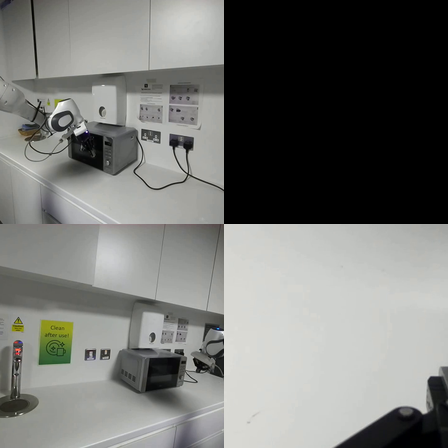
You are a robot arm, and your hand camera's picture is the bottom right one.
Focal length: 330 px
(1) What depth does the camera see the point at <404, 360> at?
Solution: 37.4 centimetres.
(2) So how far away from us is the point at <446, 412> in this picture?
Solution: 11.2 centimetres.
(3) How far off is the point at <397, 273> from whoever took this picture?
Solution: 31.2 centimetres.
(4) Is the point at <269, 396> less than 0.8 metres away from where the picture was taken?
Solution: Yes.
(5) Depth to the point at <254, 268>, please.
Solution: 28.9 centimetres.
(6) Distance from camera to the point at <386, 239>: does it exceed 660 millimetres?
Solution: No.
